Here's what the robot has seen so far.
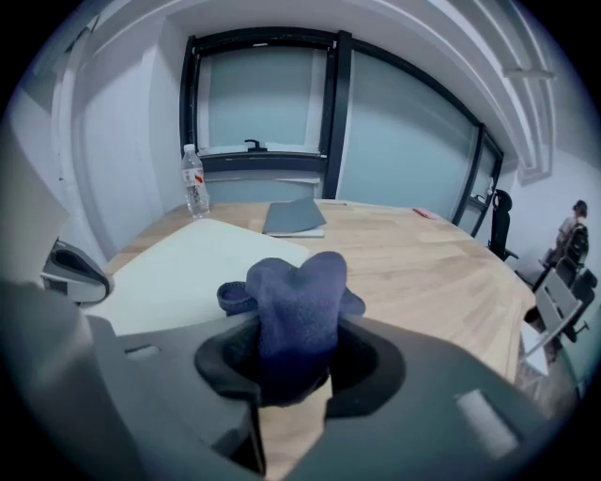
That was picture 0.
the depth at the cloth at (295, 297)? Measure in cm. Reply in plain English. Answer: 8.6 cm from the camera.
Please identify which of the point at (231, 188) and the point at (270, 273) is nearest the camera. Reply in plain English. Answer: The point at (270, 273) is in front.
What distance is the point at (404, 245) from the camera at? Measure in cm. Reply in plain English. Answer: 33.9 cm, roughly.
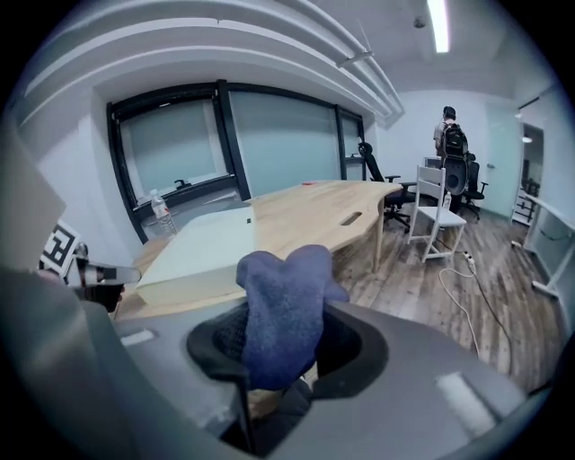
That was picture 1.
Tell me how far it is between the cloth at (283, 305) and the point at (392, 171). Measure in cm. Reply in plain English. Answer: Approximately 385.4 cm.
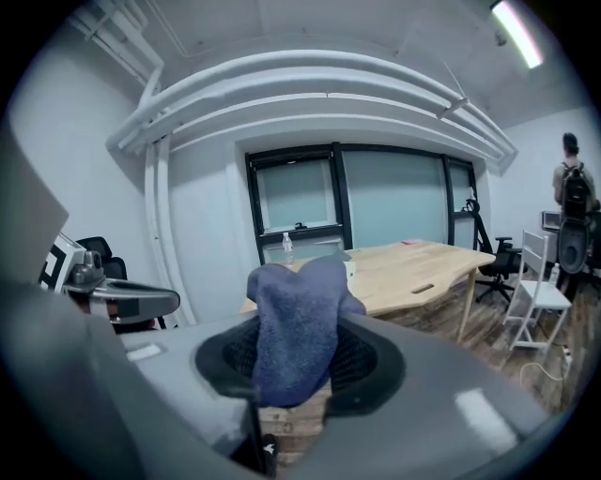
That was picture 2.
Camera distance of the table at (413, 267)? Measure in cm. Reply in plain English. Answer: I'd say 61.8 cm.
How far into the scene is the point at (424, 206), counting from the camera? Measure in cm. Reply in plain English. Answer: Close to 148.5 cm.
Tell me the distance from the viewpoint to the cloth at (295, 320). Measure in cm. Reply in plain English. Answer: It's 7.7 cm away.
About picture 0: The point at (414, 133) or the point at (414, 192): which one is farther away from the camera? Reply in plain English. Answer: The point at (414, 192) is farther.
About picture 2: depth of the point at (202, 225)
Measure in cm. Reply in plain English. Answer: Looks like 111.2 cm.
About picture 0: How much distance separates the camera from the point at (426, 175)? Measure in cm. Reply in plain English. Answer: Estimated at 93.1 cm.
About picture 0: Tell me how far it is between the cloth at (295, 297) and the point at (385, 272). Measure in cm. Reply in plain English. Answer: About 23.8 cm apart.
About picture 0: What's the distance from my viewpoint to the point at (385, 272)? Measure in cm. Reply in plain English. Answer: It's roughly 25.1 cm from the lens.
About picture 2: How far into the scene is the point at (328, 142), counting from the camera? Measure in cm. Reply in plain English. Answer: 129.6 cm from the camera.
